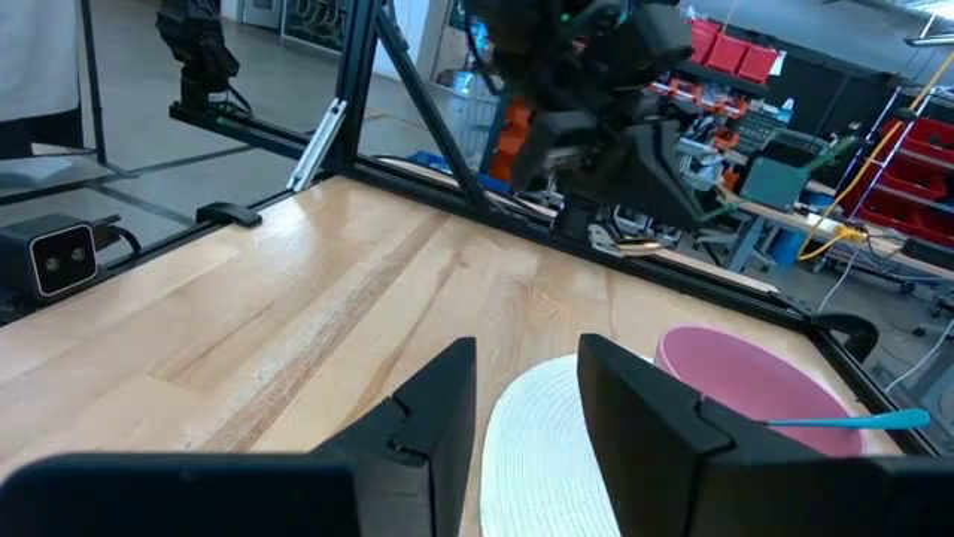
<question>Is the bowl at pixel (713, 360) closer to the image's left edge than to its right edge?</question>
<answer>no</answer>
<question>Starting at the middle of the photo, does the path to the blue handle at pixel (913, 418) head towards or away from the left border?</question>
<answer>away from</answer>
